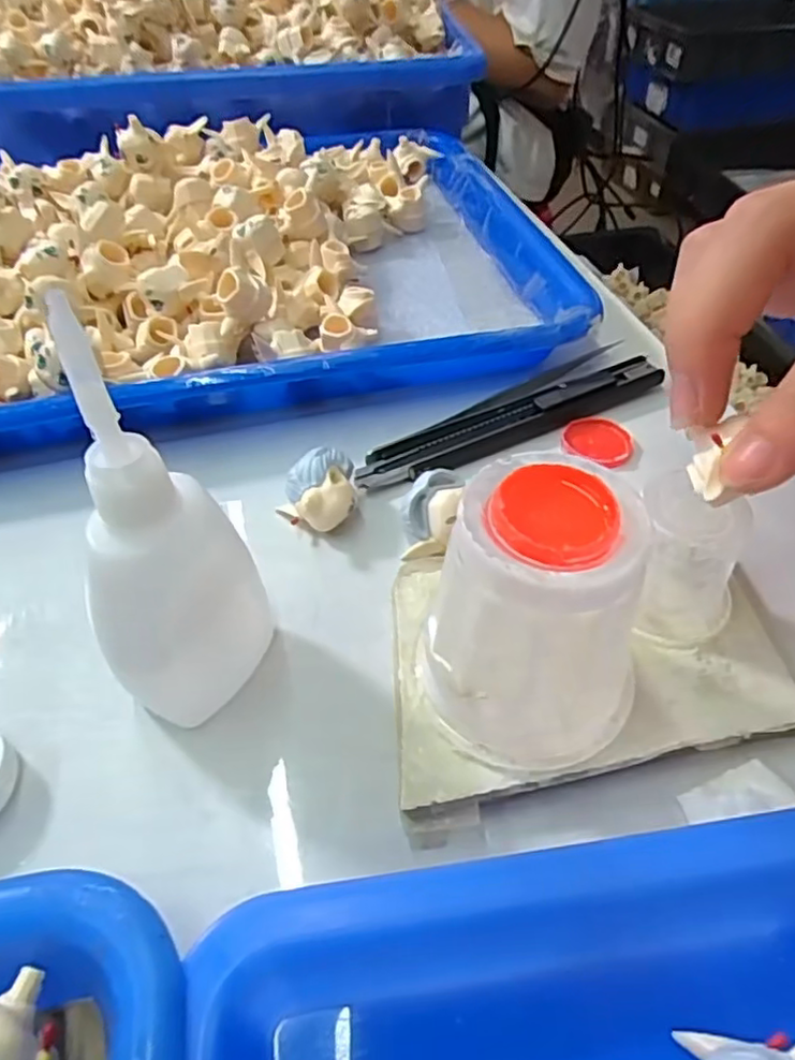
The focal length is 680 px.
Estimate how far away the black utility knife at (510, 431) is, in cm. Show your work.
Edges: (355, 480), (655, 366)
True size parallel to the image plane ≈ 12.5 cm
Apparent size = √((655 - 355)² + (480 - 366)²) = 321 px
Distance from the camera = focal length · true size / apparent size = 680 · 12.5 / 321 = 26.5 cm
